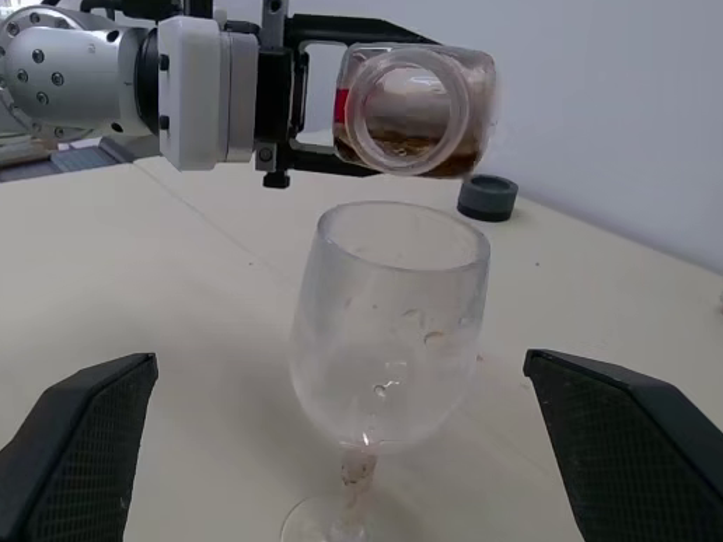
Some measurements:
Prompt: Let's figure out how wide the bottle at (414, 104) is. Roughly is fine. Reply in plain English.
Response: It measures about 6 cm.

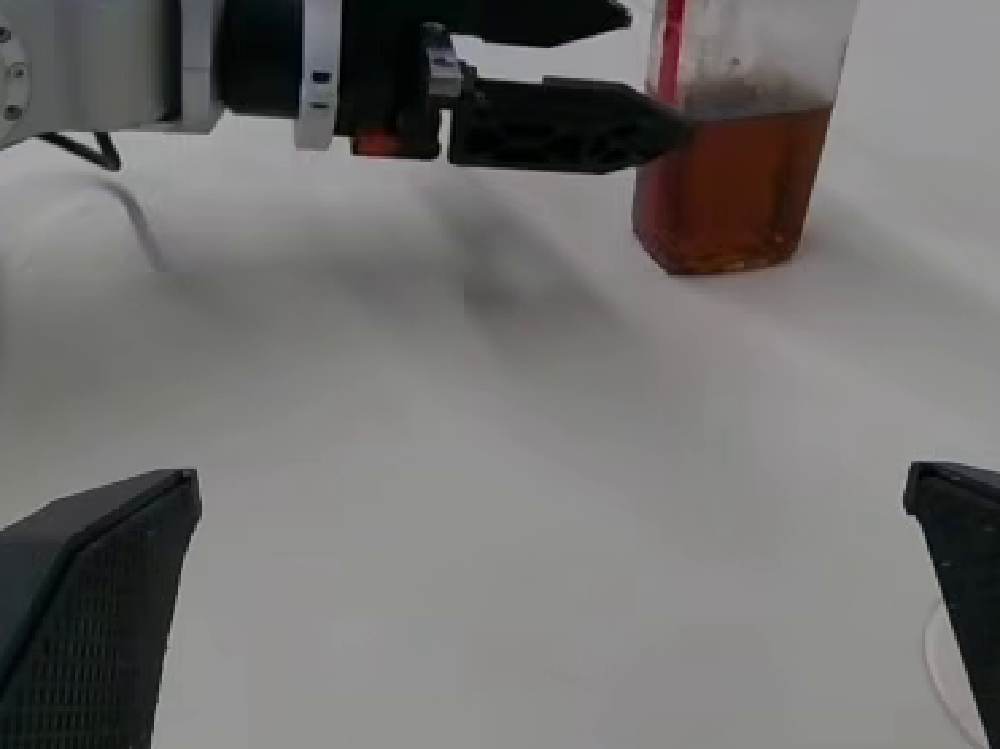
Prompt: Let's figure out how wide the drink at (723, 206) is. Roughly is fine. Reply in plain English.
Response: It measures about 6 cm.

